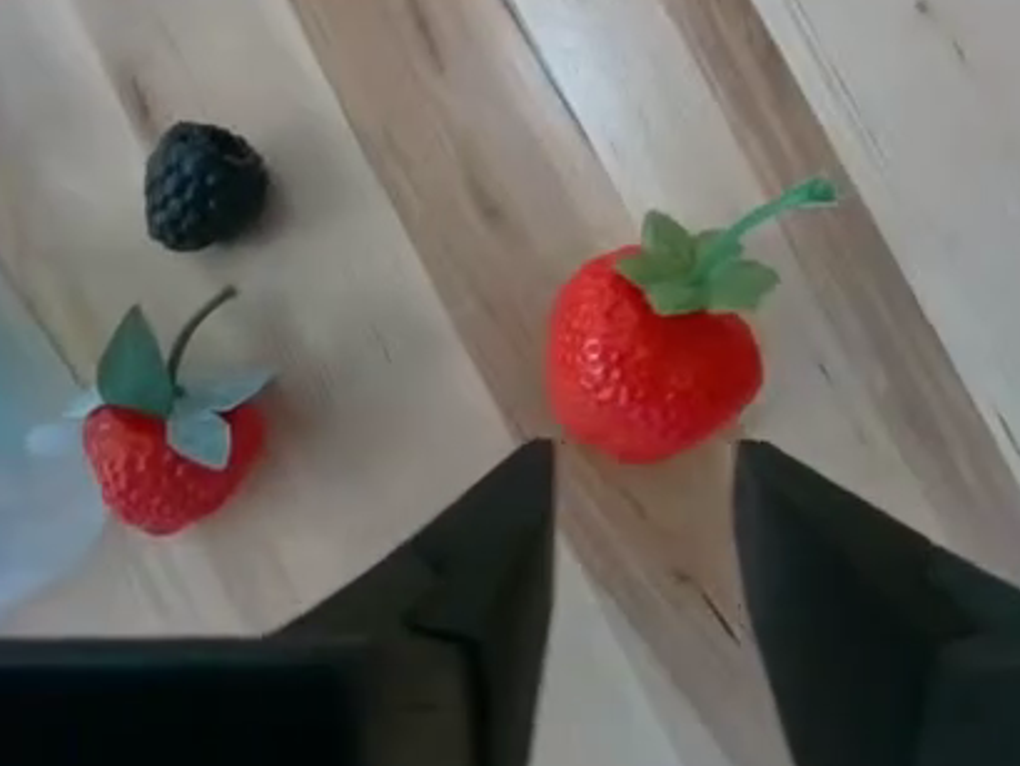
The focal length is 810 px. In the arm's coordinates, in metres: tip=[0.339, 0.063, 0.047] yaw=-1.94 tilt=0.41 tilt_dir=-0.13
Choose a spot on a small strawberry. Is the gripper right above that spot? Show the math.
Small strawberry: at (657, 368)
Going straight down, the gripper lands at: (665, 460)
Gap right in the image ≈ -0.001 m
Gap up in the image ≈ 0.016 m
Image right, in the arm's axes = (cos(yaw), sin(yaw)) = (cos(-1.94), sin(-1.94)) = (-0.361, -0.933)
Image up, in the arm's axes = (-sin(yaw), cos(yaw)) = (0.933, -0.361)
Move = gap right × image right + gap up × image up = -0.001 × (-0.361, -0.933) + 0.016 × (0.933, -0.361) = (0.015, -0.005) m
New position = tip + move = (0.339, 0.063) + (0.015, -0.005) = (0.354, 0.058) m
Distance to move = √(0.015² + (-0.005)²) = 0.016 m
Lined up (within 0.02 m)? 0.016 < 0.02, so yes
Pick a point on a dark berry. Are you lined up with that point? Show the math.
Dark berry: at (208, 180)
Going straight down, the gripper lands at: (665, 460)
Gap right in the image ≈ -0.088 m
Gap up in the image ≈ 0.053 m
Image right, in the arm's axes = (cos(yaw), sin(yaw)) = (cos(-1.94), sin(-1.94)) = (-0.361, -0.933)
Image up, in the arm's axes = (-sin(yaw), cos(yaw)) = (0.933, -0.361)
Move = gap right × image right + gap up × image up = -0.088 × (-0.361, -0.933) + 0.053 × (0.933, -0.361) = (0.081, 0.063) m
New position = tip + move = (0.339, 0.063) + (0.081, 0.063) = (0.420, 0.126) m
Distance to move = √(0.081² + 0.063²) = 0.103 m
Lined up (within 0.02 m)? 0.103 ≥ 0.02, so no
